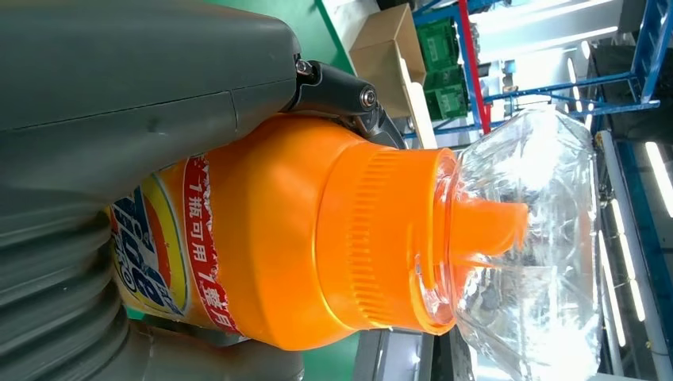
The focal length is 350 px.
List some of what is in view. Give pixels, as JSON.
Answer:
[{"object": "bottle", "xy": [317, 238]}]

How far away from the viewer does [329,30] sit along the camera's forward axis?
610 mm
